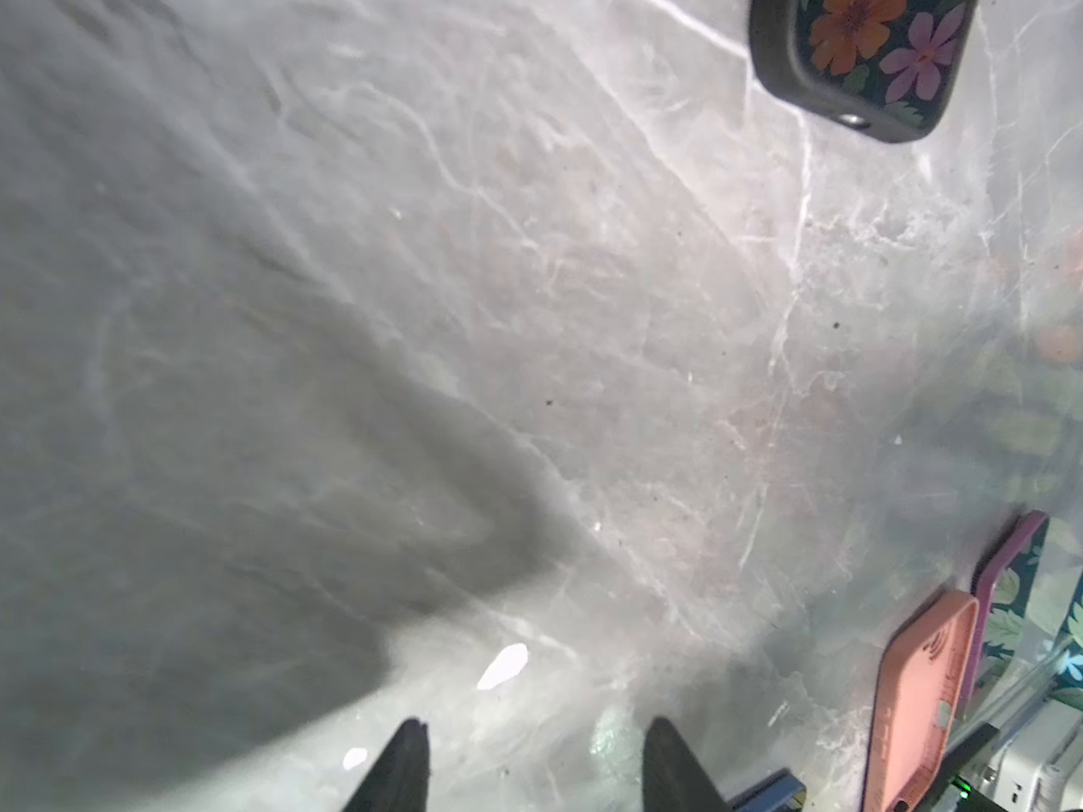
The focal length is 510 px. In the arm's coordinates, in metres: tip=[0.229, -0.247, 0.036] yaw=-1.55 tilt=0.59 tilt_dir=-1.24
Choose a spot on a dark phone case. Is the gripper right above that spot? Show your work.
Dark phone case: at (817, 31)
Where the gripper would land: (465, 660)
Offset right in the image: about 0.083 m
Offset up in the image: about 0.125 m
Image right, in the arm's axes = (cos(yaw), sin(yaw)) = (cos(-1.55), sin(-1.55)) = (0.021, -1.000)
Image up, in the arm's axes = (-sin(yaw), cos(yaw)) = (1.000, 0.021)
Move = offset right * image right + offset up * image up = 0.083 * (0.021, -1.000) + 0.125 * (1.000, 0.021) = (0.127, -0.080) m
Goal = tip + move = (0.229, -0.247) + (0.127, -0.080) = (0.356, -0.327) m
Length of the move = sqrt(0.127^2 + (-0.080)^2) = 0.150 m
Lined up (within 0.02 m)? 0.150 >= 0.02, so no
